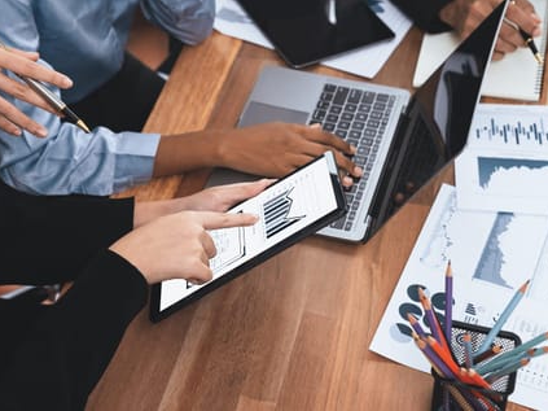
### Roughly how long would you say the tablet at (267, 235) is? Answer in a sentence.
Based on the photo, the length of the tablet at (267, 235) is estimated at 0.25 m.

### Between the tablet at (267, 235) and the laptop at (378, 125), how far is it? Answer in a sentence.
The laptop at (378, 125) and the tablet at (267, 235) are 0.24 m apart.

